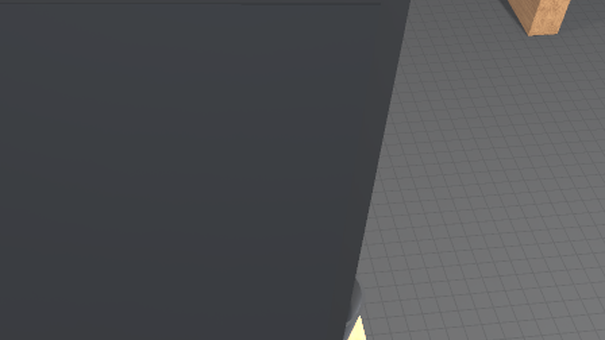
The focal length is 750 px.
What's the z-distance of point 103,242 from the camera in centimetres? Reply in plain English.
In camera coordinates, point 103,242 has a depth of 31 cm.
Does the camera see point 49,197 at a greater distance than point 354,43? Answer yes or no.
yes
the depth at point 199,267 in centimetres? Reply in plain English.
From the lens, point 199,267 is about 33 cm away.
